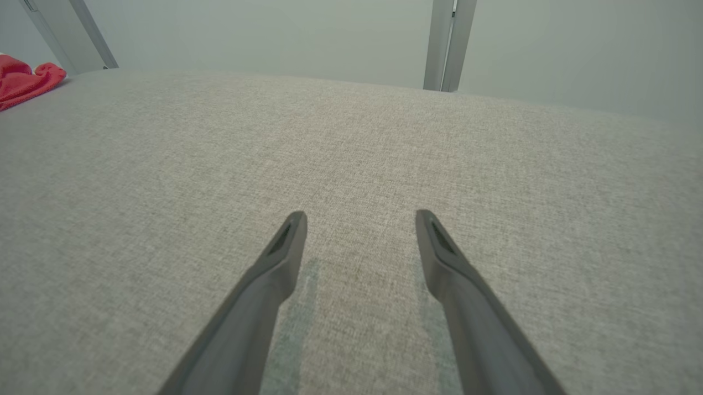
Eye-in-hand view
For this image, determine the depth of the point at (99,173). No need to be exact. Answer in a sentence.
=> Measured from the camera, the point at (99,173) is 0.18 m away.
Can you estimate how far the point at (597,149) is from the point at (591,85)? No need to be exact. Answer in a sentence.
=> The straight-line distance between the point at (591,85) and the point at (597,149) is 0.42 m.
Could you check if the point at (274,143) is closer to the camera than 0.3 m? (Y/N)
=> Y
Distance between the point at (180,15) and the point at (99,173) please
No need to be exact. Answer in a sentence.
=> The distance of the point at (180,15) from the point at (99,173) is about 0.63 m.
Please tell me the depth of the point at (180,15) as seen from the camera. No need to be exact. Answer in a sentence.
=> Measured from the camera, the point at (180,15) is 0.61 m away.
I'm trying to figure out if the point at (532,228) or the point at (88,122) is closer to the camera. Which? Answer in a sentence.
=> Of the two, the point at (532,228) and the point at (88,122), the one nearest the camera is the point at (532,228).
